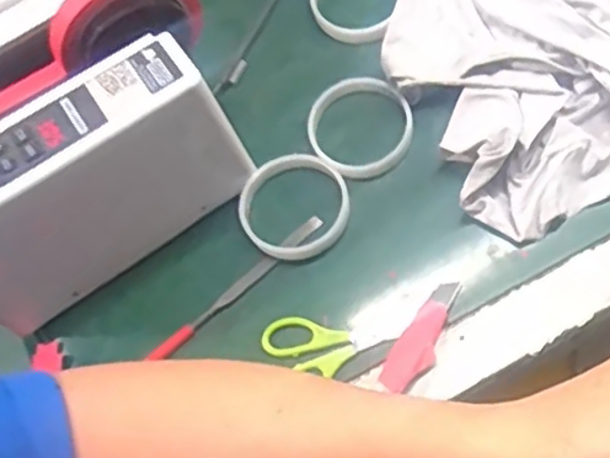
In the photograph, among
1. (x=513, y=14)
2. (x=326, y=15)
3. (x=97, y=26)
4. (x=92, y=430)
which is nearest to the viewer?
(x=92, y=430)

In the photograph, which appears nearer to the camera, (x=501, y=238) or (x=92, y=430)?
(x=92, y=430)

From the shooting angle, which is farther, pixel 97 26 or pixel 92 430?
pixel 97 26

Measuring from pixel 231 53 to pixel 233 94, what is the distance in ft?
0.123

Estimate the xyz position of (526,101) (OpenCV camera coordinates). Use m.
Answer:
(0.171, -0.098, 0.550)

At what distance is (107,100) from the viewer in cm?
49.0

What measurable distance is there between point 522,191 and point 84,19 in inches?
12.67

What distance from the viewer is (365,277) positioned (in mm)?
565

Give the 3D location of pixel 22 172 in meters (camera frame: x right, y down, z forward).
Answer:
(-0.164, -0.034, 0.482)

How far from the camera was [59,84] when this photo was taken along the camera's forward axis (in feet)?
1.663

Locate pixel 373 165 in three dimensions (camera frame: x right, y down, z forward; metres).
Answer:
(0.056, -0.050, 0.589)

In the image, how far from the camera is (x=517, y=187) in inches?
21.65

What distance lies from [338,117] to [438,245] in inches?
5.57

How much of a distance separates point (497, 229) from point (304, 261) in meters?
0.149

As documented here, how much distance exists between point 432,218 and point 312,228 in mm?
93

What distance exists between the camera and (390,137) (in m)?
0.604

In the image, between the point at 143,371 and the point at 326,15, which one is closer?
the point at 143,371

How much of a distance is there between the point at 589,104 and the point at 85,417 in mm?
437

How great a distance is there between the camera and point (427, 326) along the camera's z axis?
1.754 feet

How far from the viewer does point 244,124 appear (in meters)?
0.639

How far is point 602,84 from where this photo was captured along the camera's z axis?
0.553 m

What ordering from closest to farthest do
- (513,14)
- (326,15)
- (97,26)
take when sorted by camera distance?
(97,26) → (513,14) → (326,15)

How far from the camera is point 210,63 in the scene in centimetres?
65.3
